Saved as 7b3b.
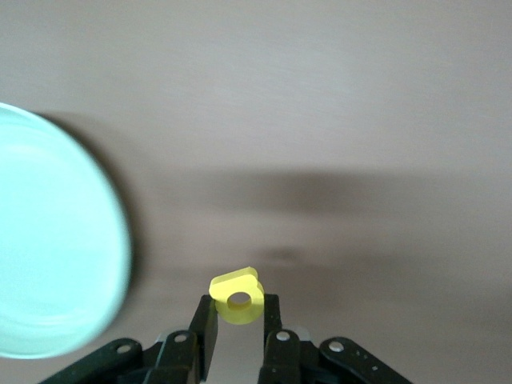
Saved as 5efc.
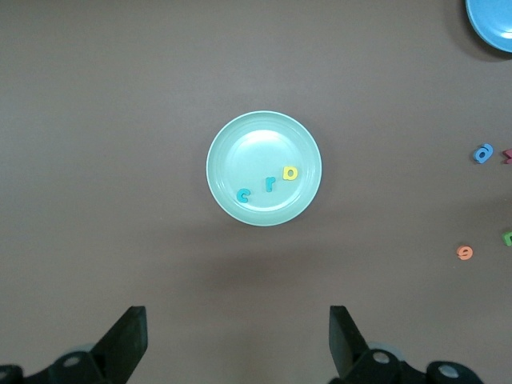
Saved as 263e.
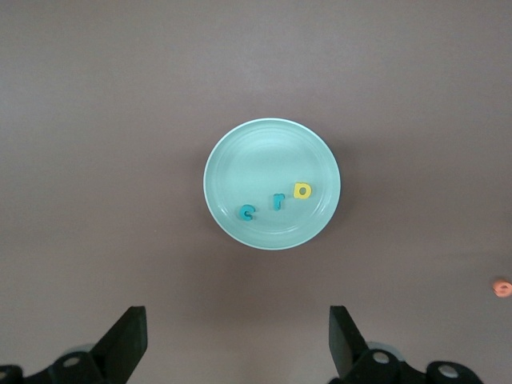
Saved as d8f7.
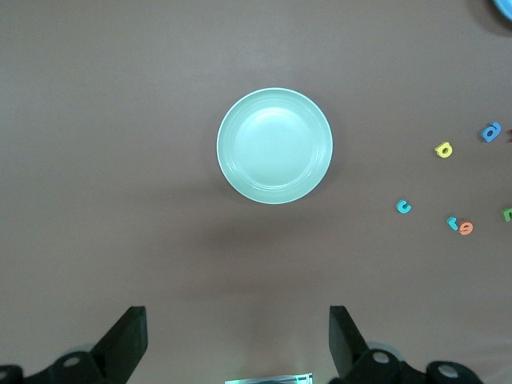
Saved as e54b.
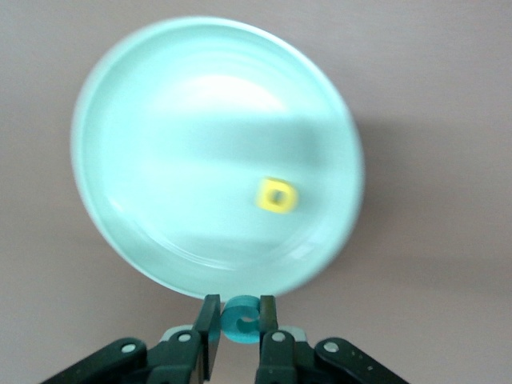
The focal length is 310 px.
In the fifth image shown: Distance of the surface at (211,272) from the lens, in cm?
approximately 24.6 cm
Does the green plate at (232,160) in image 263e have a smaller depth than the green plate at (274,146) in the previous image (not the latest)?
yes
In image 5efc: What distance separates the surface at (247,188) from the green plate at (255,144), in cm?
approximately 7.9 cm
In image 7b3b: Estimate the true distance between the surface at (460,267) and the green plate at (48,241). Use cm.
approximately 30.9 cm
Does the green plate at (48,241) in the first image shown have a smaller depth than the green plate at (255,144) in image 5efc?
yes
